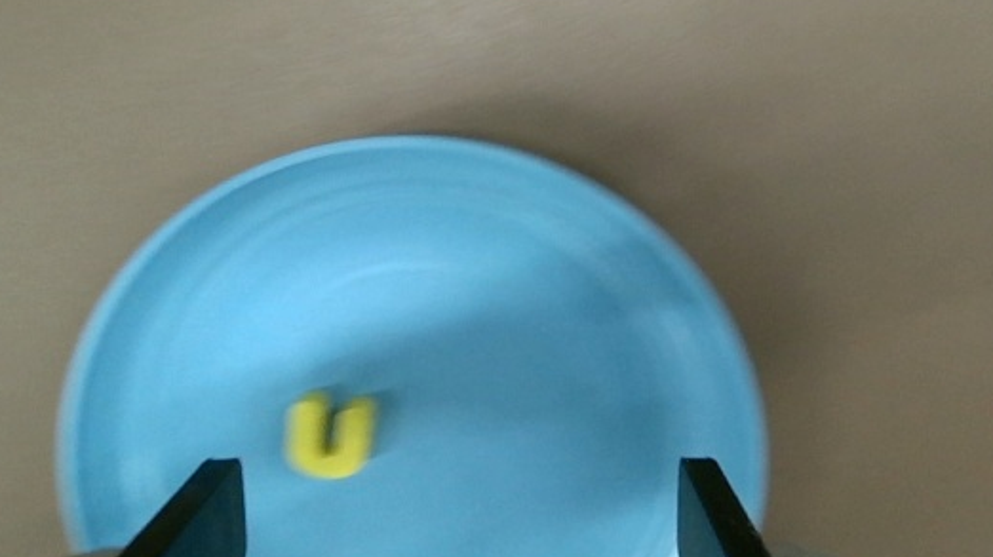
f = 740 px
The distance from the gripper fingertips to the blue plate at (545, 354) is what in centimeters?
Answer:
5.9 cm
